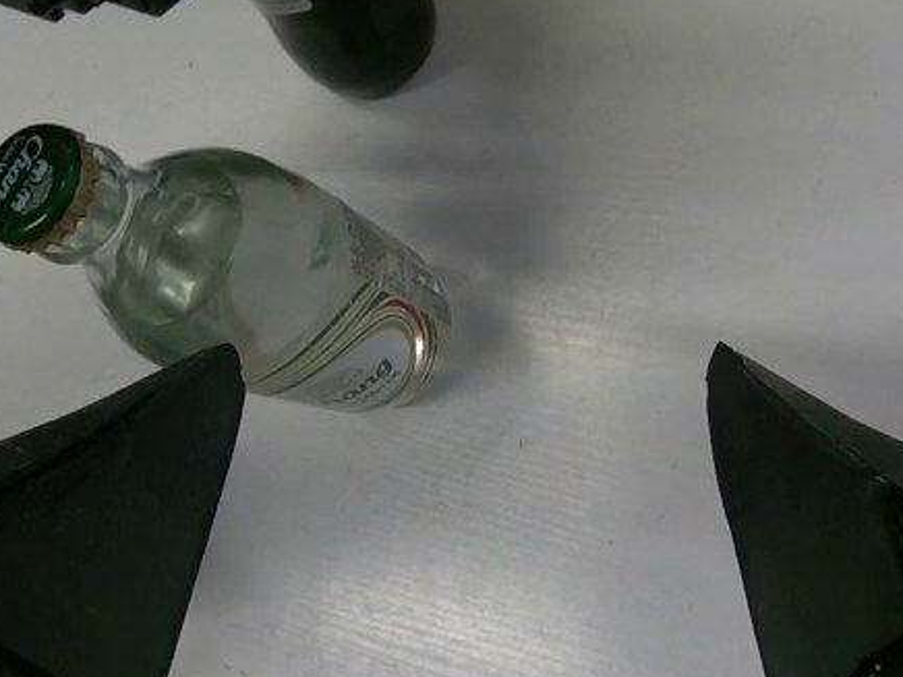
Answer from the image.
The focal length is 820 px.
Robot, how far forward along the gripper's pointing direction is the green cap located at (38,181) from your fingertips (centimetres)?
3.7 centimetres.
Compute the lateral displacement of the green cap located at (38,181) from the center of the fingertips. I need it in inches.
Left by 3.5 inches.
